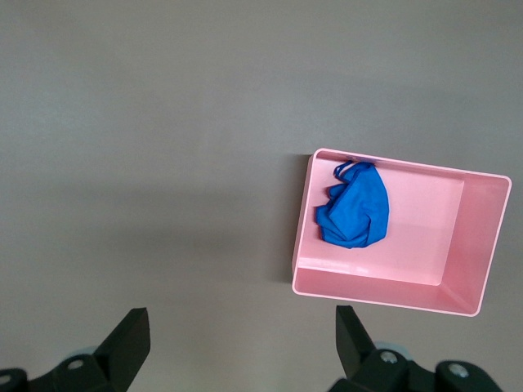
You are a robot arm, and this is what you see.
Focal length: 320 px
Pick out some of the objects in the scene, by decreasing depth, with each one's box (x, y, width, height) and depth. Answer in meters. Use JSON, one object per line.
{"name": "pink plastic bin", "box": [293, 149, 219, 167], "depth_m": 0.622}
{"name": "blue cloth bag", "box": [315, 161, 74, 87], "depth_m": 0.566}

